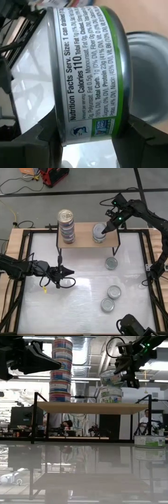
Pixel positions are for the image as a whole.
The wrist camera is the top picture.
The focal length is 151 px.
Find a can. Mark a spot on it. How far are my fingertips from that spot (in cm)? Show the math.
Where the fingertips would meet: at (87, 110), depth ≈ 10.9 cm
Can: at (159, 76), depth ≈ 15.5 cm
Ahead = object depth - fingertip depth = 15.5 - 10.9 = 4.6 cm
Right of the fingertips ≈ 8.0 cm
Down from the fingertips ≈ -2.7 cm
Distance = √(ahead² + right² + down²) = √(4.6² + 8.0² + (-2.7)²) = 9.6 cm
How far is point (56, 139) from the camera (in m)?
0.08
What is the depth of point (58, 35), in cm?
6.9
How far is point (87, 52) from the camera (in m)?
0.07
